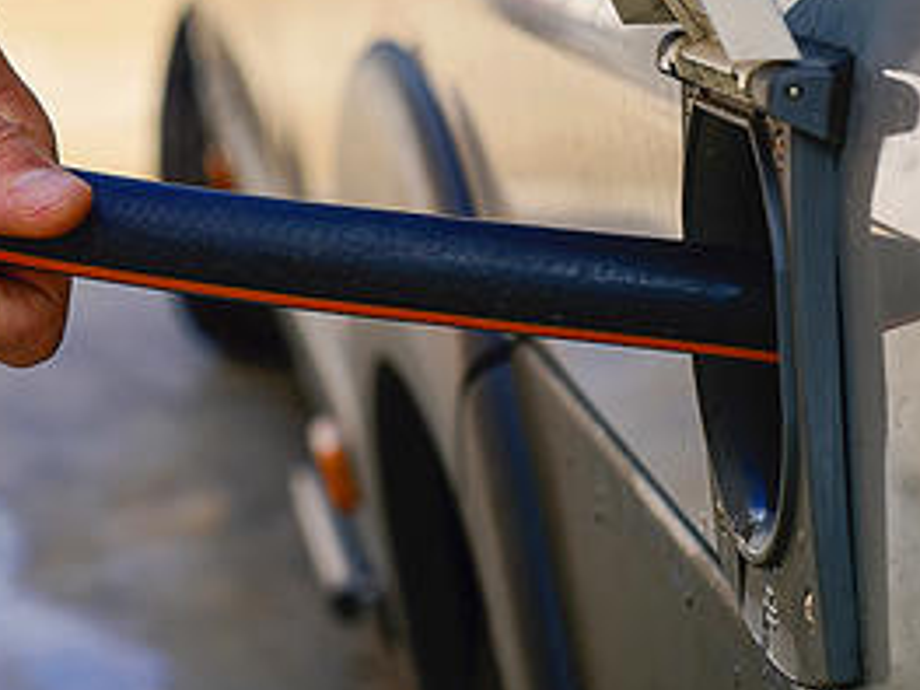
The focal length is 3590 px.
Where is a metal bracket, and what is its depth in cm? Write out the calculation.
Location: (809, 373)
Edges: (767, 64), (802, 681)
Size in pixels = sqrt((802 - 767)^2 + (681 - 64)^2) = 618 px
True size: about 15.7 cm
Depth = focal length * true size / size in pixels = 3590 * 15.7 / 618 = 91.2 cm
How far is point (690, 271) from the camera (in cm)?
93.6
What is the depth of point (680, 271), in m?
0.936
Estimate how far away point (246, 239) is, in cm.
95.7
